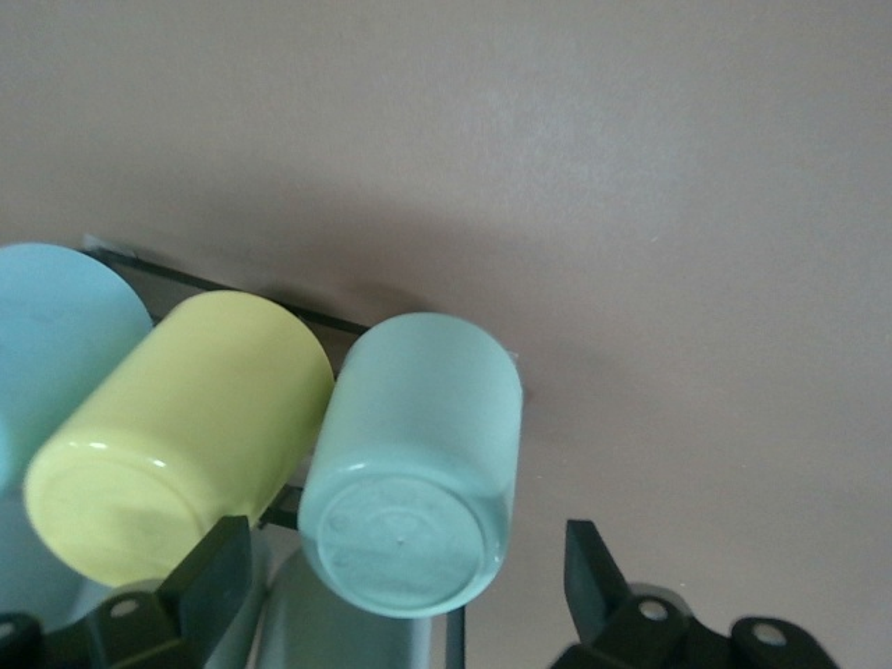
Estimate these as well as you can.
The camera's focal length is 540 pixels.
Planning a pinch grasp on the yellow cup at (183, 446): how wide is it? A rough figure will do. Reply in plain English.
Answer:
Width-wise, the yellow cup at (183, 446) comes in at 6 centimeters.
Find the depth of the mint green cup at (420, 462). A rough figure will do. Reply in plain English.
Answer:
Along the camera's viewing axis, the mint green cup at (420, 462) is 14 centimeters out.
which of the rack at (332, 324) and the yellow cup at (183, 446) does the camera see from farther away
Reply in plain English.
Answer:
Of the rack at (332, 324) and the yellow cup at (183, 446), the more distant from the viewpoint is the rack.
I'm wondering how far the yellow cup at (183, 446) is from the mint green cup at (420, 462). A rough figure will do. Reply in plain English.
Answer:
Measured point to point, the mint green cup at (420, 462) and the yellow cup at (183, 446) are 6 centimeters apart.
